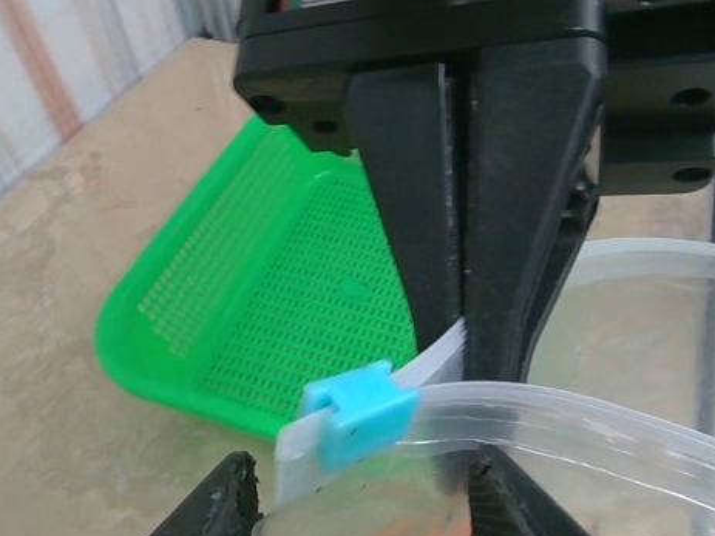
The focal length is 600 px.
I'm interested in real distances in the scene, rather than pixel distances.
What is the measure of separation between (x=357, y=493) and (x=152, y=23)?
0.889m

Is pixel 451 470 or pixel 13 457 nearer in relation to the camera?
pixel 451 470

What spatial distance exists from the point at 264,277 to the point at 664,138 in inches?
17.55

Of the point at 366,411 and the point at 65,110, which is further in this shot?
the point at 65,110

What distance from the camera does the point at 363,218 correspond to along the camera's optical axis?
60.0 cm

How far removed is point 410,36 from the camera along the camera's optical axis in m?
0.107

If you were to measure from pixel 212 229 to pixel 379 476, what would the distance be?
427 millimetres

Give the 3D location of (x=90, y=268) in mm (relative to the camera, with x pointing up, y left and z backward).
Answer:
(0, 258, -576)

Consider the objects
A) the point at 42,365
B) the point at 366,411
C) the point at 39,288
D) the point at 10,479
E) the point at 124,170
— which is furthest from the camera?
the point at 124,170

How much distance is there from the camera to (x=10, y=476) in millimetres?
435

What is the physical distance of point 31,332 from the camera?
52.5 centimetres

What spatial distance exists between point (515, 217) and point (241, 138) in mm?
469

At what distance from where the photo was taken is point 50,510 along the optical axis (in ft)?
1.365

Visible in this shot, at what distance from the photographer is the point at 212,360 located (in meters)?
0.491

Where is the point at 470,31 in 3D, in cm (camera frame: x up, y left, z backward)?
(4.0, -1.9, -10.2)

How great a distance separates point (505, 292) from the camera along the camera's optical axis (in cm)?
10.2

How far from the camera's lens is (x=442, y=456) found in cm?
9.7

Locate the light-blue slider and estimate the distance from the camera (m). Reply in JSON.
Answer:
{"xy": [355, 420], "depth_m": 0.077}
